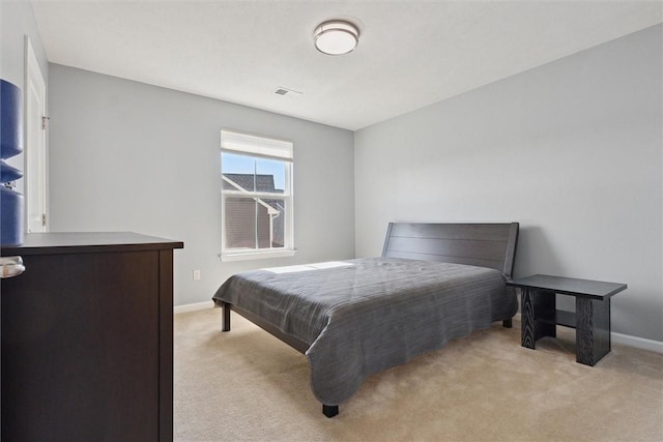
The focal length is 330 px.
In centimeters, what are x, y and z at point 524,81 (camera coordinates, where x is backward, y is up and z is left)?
(-319, 136, -188)

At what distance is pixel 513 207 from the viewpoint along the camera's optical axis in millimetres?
3307

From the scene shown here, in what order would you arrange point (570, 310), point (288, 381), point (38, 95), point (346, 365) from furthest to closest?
point (570, 310)
point (38, 95)
point (288, 381)
point (346, 365)

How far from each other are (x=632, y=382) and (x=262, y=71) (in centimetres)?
362

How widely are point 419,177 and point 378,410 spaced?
3.07m

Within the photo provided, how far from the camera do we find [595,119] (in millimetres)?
2766

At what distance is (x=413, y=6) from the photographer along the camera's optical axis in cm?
217

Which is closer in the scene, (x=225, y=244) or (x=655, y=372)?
(x=655, y=372)

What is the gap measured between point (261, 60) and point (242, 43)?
29 cm

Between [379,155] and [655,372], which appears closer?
[655,372]

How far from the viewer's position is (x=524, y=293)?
8.39ft

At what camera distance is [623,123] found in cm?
262

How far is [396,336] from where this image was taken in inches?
79.0

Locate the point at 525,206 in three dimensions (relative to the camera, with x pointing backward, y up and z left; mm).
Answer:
(-3213, 142, -1908)

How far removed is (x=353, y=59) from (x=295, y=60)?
51cm

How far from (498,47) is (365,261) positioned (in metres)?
2.34

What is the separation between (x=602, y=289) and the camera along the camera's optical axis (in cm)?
235

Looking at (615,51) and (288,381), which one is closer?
(288,381)

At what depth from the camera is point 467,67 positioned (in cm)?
307

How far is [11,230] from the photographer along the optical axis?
80 centimetres

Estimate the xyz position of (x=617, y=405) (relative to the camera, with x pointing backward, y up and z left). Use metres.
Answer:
(-1.75, -0.99, -1.54)

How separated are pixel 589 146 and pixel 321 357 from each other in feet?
9.36

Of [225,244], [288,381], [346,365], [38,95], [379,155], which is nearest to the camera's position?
[346,365]
